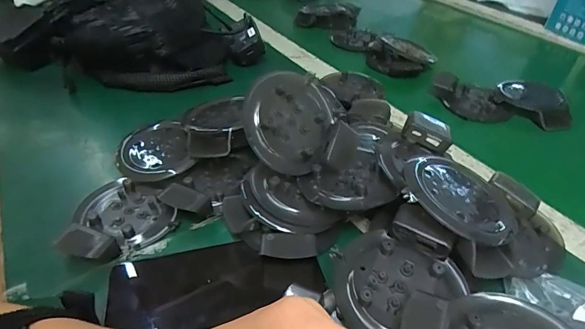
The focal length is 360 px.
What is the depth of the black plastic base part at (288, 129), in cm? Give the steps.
Edge pixels: (288, 71), (288, 175)
Physical size ≈ 9.0 cm
Apparent size = 175 − 71 = 104 px
Distance from the camera = focal length × physical size ÷ apparent size = 360 × 9.0 ÷ 104 = 31.2 cm
